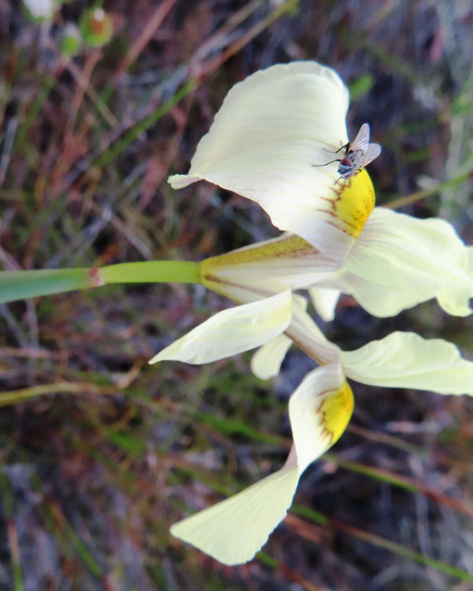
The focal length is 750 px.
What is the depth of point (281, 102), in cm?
8.8
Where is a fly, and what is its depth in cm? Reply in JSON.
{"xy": [356, 153], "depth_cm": 8.6}
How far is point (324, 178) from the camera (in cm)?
8.7
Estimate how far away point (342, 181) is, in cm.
8.9
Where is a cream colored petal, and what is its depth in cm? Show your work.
Position in the image: (287, 153)
Edge pixels: (239, 82), (348, 251)
Span in pixels = sqrt((348 - 239)^2 + (251 - 82)^2) = 201 px
True span ≈ 2.3 cm
Distance = focal length * true span / span in pixels = 750 * 2.3 / 201 = 8.6 cm
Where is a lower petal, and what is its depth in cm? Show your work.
Position in the image: (232, 331)
Edge pixels: (150, 363), (291, 307)
Span in pixels = sqrt((291 - 150)^2 + (363 - 307)^2) = 152 px
True span ≈ 1.8 cm
Distance = focal length * true span / span in pixels = 750 * 1.8 / 152 = 8.9 cm
